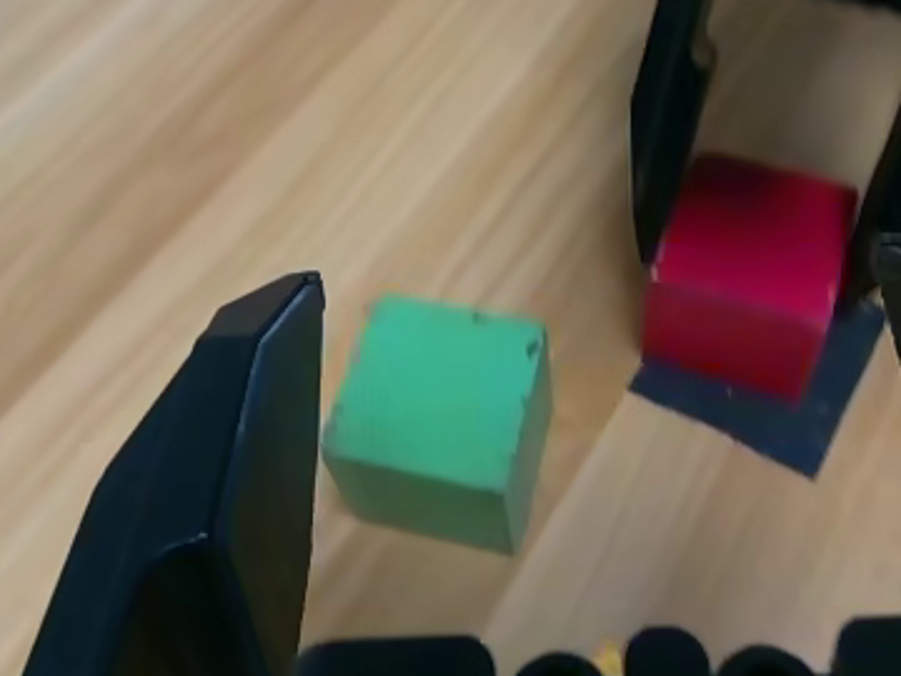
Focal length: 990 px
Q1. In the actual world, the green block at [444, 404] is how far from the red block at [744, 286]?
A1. about 71 mm

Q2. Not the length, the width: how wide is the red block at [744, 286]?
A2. about 39 mm

